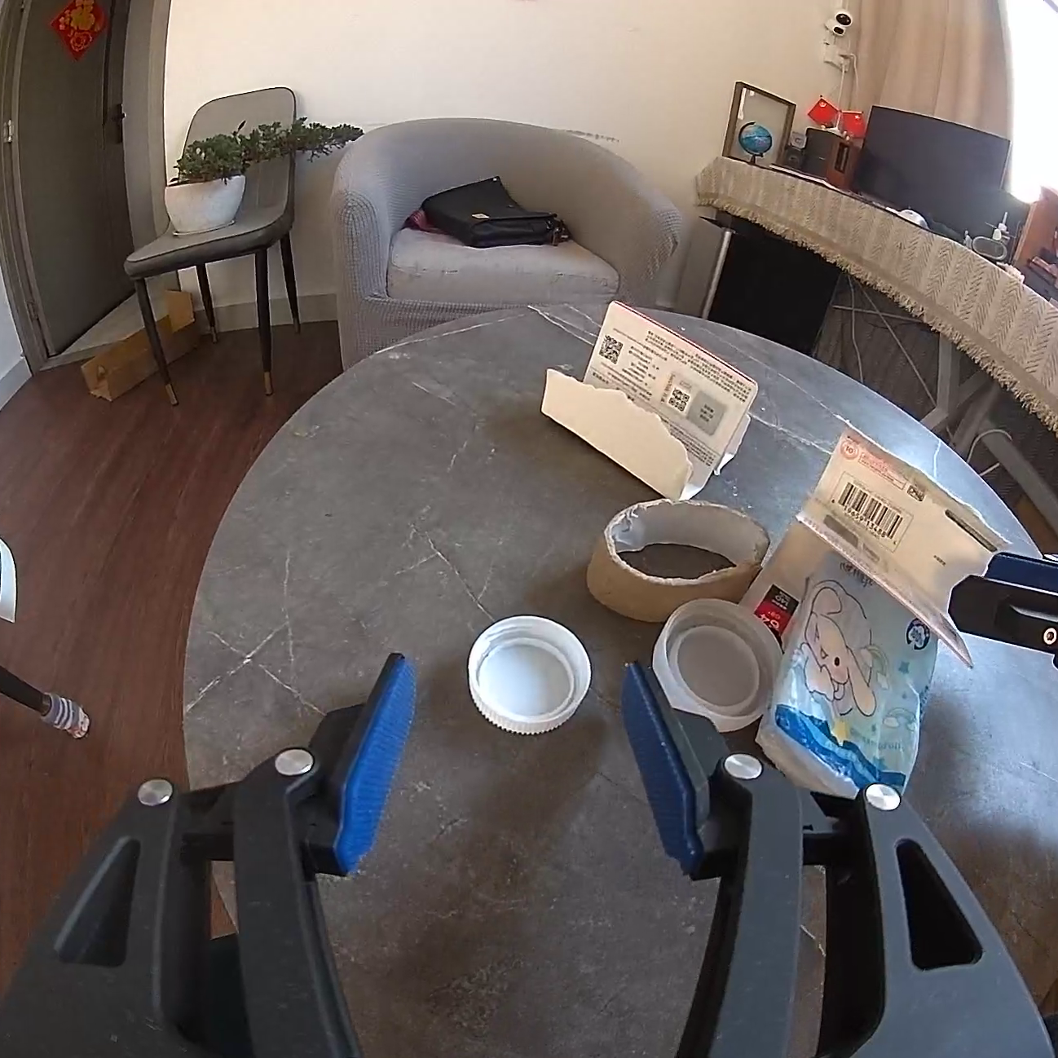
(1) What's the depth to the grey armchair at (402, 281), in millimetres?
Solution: 856 millimetres.
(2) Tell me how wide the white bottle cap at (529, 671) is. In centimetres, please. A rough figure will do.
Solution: 3 centimetres.
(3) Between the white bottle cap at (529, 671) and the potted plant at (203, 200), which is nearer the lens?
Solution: The white bottle cap.
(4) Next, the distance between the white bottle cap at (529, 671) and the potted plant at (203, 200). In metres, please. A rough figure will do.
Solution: 1.33 metres.
